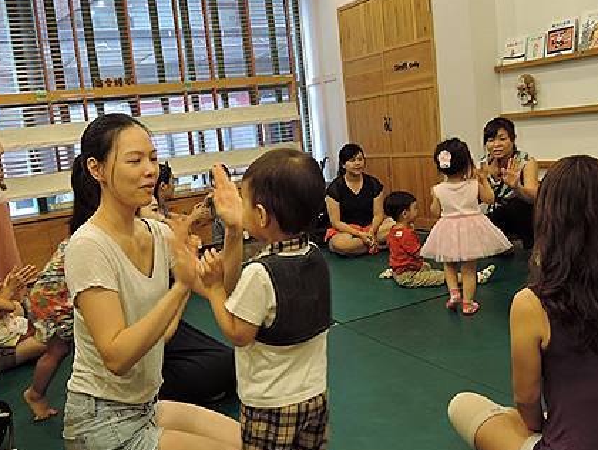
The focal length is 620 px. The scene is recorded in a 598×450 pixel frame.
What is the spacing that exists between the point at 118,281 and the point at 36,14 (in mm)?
5574

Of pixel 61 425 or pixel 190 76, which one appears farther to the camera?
pixel 190 76

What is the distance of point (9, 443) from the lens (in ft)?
7.78

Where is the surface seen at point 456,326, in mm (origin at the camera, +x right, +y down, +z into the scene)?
(845, 550, 3429)

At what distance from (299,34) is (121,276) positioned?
6707 mm

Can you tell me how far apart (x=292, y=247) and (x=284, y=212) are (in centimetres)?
10

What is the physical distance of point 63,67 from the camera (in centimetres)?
636

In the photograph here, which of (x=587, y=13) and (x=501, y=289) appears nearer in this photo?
(x=501, y=289)

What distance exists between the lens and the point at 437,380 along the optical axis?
2.77 metres

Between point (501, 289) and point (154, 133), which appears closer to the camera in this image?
point (501, 289)

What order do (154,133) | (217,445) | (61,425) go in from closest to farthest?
(217,445)
(61,425)
(154,133)

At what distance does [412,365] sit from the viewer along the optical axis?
9.73 ft

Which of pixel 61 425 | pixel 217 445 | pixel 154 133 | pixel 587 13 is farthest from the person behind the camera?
pixel 154 133

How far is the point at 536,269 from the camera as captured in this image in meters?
1.66

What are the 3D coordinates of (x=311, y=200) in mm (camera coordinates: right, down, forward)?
(29, -63, 1561)

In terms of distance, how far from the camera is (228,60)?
7289mm

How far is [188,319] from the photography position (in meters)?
4.07

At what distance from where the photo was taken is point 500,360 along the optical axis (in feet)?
9.57

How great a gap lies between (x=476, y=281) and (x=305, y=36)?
4764 millimetres

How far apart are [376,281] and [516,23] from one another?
104 inches

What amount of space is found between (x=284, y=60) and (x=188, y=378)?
5793 millimetres

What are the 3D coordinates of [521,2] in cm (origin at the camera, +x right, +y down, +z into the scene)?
(186, -187, 536)

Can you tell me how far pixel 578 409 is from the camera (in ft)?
5.39
